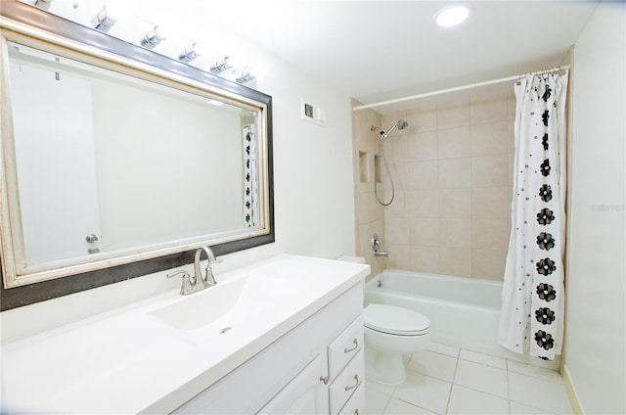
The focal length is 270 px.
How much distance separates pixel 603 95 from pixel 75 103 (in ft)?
7.04

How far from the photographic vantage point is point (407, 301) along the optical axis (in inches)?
92.4

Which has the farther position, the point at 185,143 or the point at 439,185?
the point at 439,185

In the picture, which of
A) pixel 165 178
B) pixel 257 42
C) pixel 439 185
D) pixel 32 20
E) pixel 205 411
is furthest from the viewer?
pixel 439 185

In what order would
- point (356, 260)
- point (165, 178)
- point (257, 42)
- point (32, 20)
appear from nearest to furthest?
point (32, 20), point (165, 178), point (257, 42), point (356, 260)

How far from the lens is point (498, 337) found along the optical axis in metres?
2.03

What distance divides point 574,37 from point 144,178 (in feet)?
7.83

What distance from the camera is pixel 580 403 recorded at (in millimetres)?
1488

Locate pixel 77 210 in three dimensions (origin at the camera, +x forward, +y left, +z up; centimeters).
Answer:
(90, 77, -1)

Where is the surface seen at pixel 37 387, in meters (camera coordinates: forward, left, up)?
(0.56, 0.56, -0.36)

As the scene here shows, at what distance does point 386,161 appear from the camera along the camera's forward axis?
3.10 metres

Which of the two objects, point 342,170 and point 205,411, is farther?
point 342,170

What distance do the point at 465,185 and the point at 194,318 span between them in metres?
2.67

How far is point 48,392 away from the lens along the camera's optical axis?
54cm

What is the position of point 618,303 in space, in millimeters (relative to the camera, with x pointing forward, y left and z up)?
(1116, -1242, -391)

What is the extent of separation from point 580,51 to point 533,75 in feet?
1.02

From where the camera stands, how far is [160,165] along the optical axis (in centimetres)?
113

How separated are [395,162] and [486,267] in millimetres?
1382

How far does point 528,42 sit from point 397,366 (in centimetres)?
219

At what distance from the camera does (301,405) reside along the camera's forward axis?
93 cm

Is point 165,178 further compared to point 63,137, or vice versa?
point 165,178

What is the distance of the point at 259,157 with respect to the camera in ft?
4.99

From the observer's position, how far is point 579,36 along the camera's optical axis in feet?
5.12
